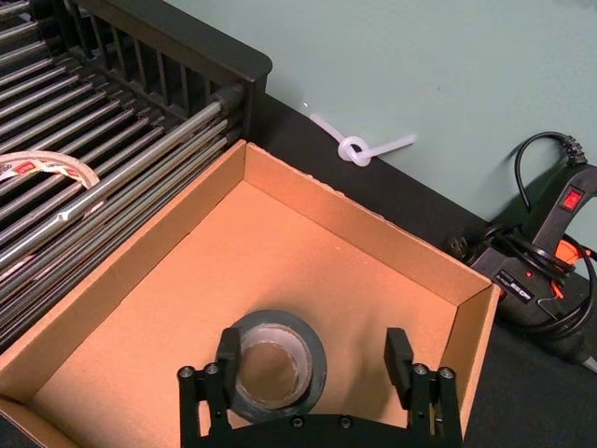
| lens-to-silver tape at (x=273, y=367) distance | 218 mm. |
| straight-line distance the spot at pixel (x=155, y=112) to the silver tape at (x=273, y=367) | 225 mm. |
| depth at the spot at pixel (x=161, y=392) | 201 mm. |
